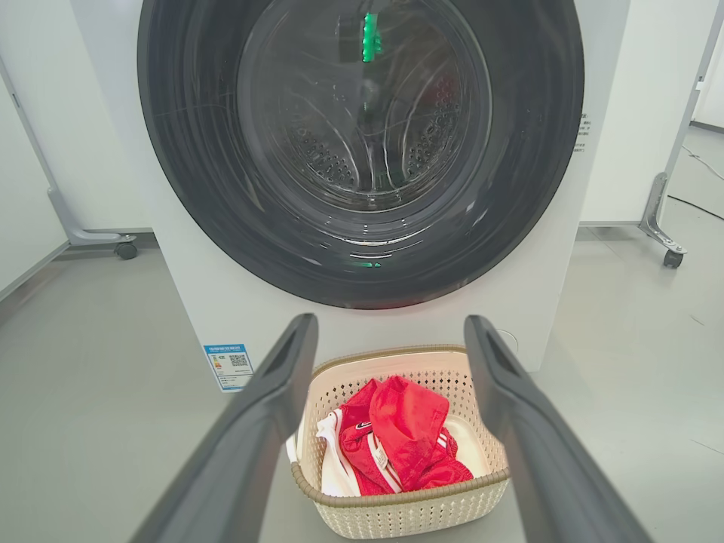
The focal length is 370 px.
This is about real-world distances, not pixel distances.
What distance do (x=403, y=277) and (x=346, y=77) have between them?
252mm

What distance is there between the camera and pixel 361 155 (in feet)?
1.615

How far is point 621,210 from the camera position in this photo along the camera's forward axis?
1.059 meters

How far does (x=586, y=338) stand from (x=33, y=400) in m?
1.098

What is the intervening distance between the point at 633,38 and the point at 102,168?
1.406 m

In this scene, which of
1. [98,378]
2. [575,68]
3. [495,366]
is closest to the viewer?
[495,366]

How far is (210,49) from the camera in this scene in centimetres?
39.5

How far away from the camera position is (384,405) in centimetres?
50.7

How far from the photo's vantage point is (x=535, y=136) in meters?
0.397

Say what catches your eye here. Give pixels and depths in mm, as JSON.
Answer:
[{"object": "basket", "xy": [398, 513], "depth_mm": 374}]

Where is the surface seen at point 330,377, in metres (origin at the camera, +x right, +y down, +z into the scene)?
(-0.044, 0.155, 0.534)

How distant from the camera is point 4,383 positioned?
29.48 inches

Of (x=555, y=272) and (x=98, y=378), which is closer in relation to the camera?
(x=555, y=272)

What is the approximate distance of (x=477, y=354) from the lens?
8.8 cm

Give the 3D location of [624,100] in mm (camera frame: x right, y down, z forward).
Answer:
(683, -449, 901)

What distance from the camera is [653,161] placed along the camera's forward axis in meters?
0.973

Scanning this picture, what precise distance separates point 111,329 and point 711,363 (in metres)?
1.301

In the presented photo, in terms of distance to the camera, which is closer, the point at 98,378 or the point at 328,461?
the point at 328,461
